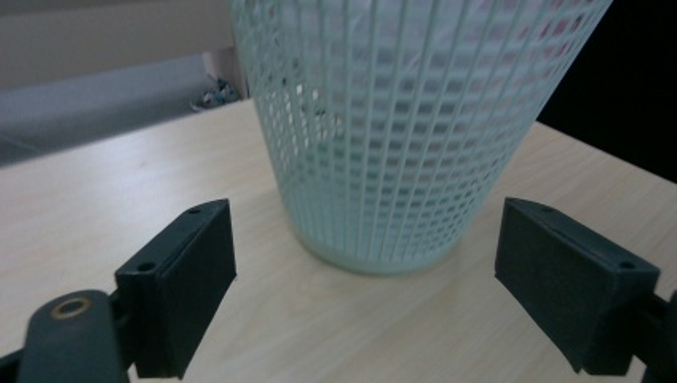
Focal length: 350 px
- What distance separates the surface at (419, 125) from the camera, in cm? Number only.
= 19
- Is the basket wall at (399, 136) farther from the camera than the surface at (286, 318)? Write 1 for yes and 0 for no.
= 0
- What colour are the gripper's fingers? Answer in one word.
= Black
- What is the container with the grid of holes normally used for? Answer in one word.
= Storage
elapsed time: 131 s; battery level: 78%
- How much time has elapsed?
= The elapsed time is 131 seconds.
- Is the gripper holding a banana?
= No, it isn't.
